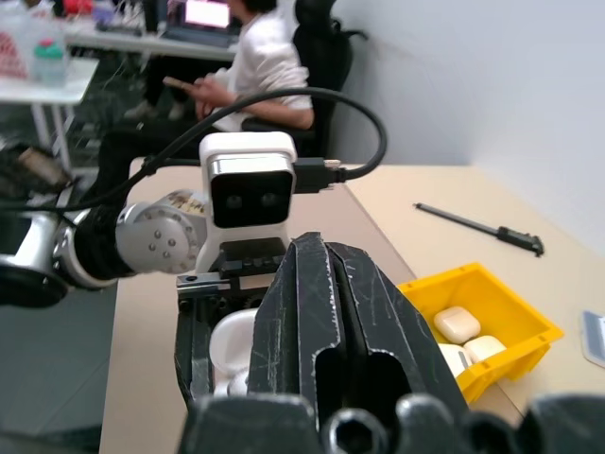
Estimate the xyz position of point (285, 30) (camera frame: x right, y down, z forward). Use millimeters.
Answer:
(-38, -597, 1149)

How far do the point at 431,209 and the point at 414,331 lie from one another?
66.1 centimetres

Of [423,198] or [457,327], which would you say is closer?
[457,327]

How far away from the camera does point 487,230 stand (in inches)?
25.80

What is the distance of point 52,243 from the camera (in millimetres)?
299

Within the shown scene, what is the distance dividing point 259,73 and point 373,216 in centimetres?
69.9

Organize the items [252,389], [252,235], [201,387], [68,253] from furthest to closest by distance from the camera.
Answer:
[68,253] → [252,235] → [201,387] → [252,389]

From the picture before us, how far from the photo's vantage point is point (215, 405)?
46mm

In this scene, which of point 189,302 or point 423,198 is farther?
point 423,198

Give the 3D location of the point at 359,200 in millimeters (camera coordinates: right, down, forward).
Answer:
(113, -43, 680)

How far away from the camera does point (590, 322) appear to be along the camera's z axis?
0.50 metres

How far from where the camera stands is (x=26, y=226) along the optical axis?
0.978 ft

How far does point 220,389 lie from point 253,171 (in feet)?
0.31

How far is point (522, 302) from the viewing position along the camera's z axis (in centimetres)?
40.5

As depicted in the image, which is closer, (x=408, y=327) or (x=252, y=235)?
(x=408, y=327)

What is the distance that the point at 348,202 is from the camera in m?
0.67

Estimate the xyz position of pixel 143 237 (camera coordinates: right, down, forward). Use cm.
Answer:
(-11.2, 1.0, 27.2)

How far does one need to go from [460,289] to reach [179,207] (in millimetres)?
337

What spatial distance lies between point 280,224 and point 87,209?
0.19m

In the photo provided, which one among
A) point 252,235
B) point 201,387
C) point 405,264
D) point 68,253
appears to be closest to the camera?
point 201,387

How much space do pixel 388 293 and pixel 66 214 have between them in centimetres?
31.0

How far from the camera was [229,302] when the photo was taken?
0.600 feet

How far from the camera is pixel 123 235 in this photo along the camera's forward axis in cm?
27.5
